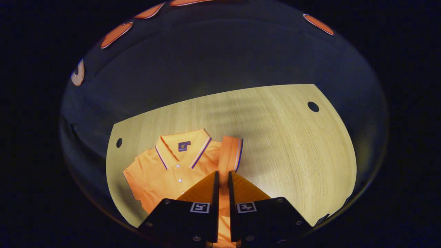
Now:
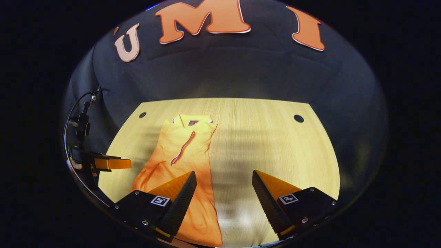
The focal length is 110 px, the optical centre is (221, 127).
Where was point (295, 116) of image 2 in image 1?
[309, 104]
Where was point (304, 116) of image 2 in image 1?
[317, 103]
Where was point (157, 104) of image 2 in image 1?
[130, 123]
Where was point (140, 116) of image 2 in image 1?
[117, 145]
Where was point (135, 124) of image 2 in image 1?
[117, 157]
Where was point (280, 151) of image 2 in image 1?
[308, 159]
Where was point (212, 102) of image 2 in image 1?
[198, 103]
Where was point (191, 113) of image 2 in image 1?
[175, 128]
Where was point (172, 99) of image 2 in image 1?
[146, 111]
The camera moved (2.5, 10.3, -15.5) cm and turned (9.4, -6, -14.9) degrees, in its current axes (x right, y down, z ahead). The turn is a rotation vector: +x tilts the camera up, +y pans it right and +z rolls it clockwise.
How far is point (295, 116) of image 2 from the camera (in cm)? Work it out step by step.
Same point in image 1: (309, 104)
Lens distortion: too large to triangulate
Depth ≈ 43.5 cm
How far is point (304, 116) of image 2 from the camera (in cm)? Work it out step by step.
Same point in image 1: (317, 103)
Lens distortion: too large to triangulate
Depth ≈ 42.8 cm
